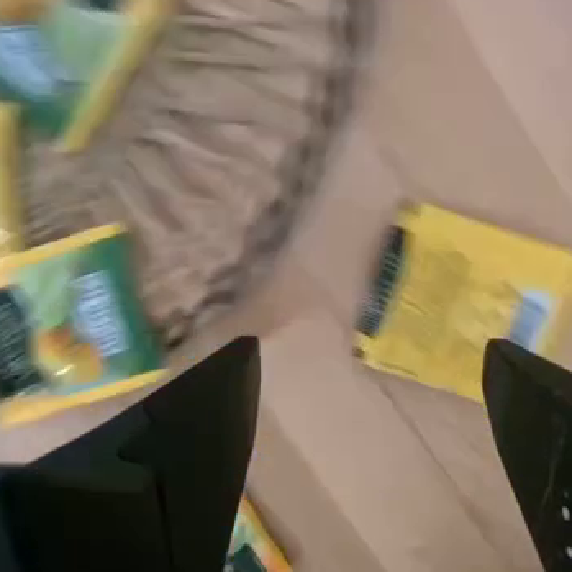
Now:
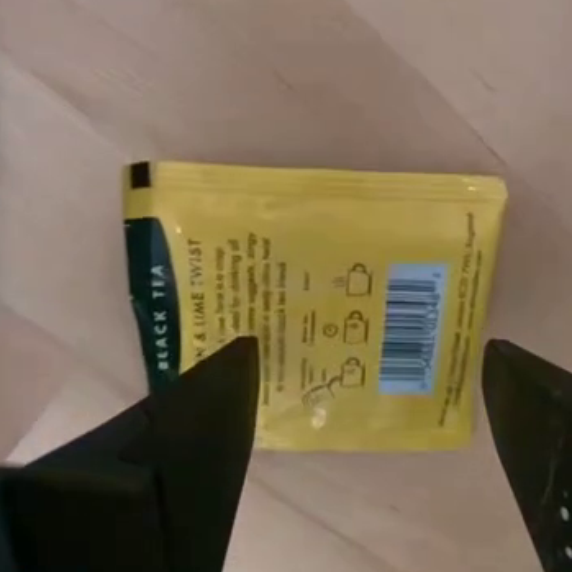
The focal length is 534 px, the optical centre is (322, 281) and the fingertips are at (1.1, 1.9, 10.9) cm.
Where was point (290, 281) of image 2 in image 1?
[467, 282]
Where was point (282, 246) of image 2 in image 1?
[469, 262]
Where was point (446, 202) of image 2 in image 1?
[561, 264]
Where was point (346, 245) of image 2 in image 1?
[503, 271]
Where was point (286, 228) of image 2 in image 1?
[475, 254]
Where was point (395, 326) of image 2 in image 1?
[516, 324]
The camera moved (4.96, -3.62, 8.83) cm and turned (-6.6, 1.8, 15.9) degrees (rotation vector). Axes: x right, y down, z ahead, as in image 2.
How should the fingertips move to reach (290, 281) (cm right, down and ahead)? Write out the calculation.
Match in image 1: (467, 282)
Lens distortion: small
Corrected for the turn = (467, 282) rotated by (6.6, -1.8, -15.9) degrees = (437, 184)
Disparity in x = 437 - 290 = 147 px
Pixels from centre = 437 - 322 = 115 px
Depth = (focal length * move right - pixels from centre * move ahead) / disparity = (534 * 4.96 - 115 * 8.83) / 147 = (2648.64 - 1015.45) / 147 = 1633.19 / 147 = 11.1 cm
Right of the camera = (x - centre x) * depth / focal length = (290 - 322) * 11.1 / 534 = -0.7 cm
Down from the camera = (y - centre y) * depth / focal length = (281 - 281) * 11.1 / 534 = 0.0 cm
Offset = (right, down, depth) - fingertips = (-0.7, 0.0, 11.1) - (1.1, 1.9, 10.9) = (-1.8, -1.9, 0.2) cm
Between the fingers? maybe
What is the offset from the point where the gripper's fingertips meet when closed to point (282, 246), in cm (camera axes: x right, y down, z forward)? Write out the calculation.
Match in image 1: (469, 262)
Lens distortion: small
Corrected for the turn = (469, 262) rotated by (6.6, -1.8, -15.9) degrees = (434, 163)
Disparity in x = 434 - 282 = 152 px
Pixels from centre = 434 - 322 = 112 px
Depth = (focal length * move right - pixels from centre * move ahead) / disparity = (534 * 4.96 - 112 * 8.83) / 152 = (2648.64 - 988.96) / 152 = 1659.68 / 152 = 10.9 cm
Right of the camera = (x - centre x) * depth / focal length = (282 - 322) * 10.9 / 534 = -0.8 cm
Down from the camera = (y - centre y) * depth / focal length = (246 - 281) * 10.9 / 534 = -0.7 cm
Offset = (right, down, depth) - fingertips = (-0.8, -0.7, 10.9) - (1.1, 1.9, 10.9) = (-1.9, -2.6, 0.0) cm
Between the fingers? no
